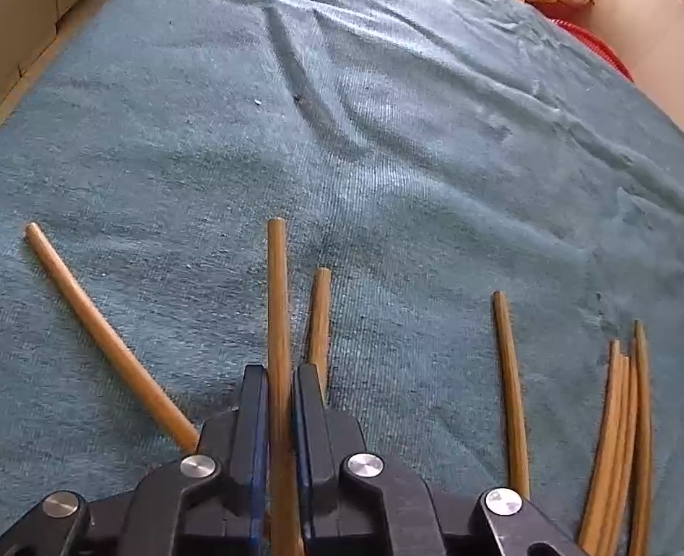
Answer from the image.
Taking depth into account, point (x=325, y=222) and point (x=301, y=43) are 113 mm apart.
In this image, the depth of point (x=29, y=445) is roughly 101 mm.
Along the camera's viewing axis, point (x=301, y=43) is 215 mm out.
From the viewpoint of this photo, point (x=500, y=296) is 189 mm away.
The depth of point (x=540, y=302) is 203 mm.
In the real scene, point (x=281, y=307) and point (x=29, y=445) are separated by 91 mm, point to point.
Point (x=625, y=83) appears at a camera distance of 415 mm.
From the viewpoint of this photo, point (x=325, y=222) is 172 mm away.
